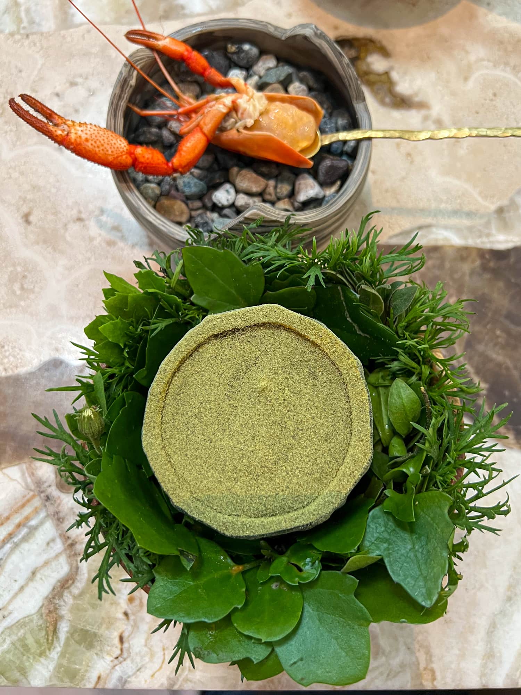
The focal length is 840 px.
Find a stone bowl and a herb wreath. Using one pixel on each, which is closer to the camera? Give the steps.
Stone bowl: at (284, 48), depth ≈ 39.5 cm
Herb wreath: at (374, 516), depth ≈ 27.0 cm
Depths: 27.0 < 39.5
Closer: herb wreath
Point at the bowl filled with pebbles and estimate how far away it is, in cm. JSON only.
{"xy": [234, 171], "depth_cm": 39.3}
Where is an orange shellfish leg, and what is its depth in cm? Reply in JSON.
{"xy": [179, 54], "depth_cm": 37.7}
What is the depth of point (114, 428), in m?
0.272
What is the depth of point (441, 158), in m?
0.417
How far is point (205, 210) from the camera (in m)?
0.389
